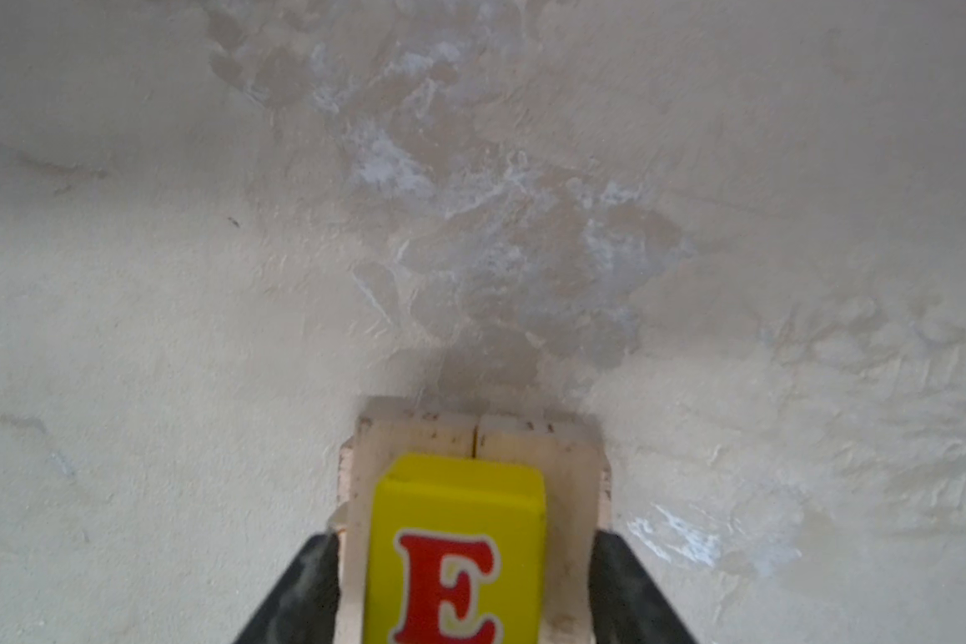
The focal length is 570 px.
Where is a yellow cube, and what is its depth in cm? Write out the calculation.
Pixel: (460, 514)
Edge pixels: (367, 565), (542, 580)
Span in the image = √((542 - 367)² + (580 - 565)²) = 176 px
Physical span ≈ 2.8 cm
Depth = focal length × physical span / span in the image = 570 × 2.8 / 176 = 9.1 cm
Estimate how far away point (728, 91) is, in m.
0.165
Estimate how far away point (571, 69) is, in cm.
17.1
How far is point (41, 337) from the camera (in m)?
0.187
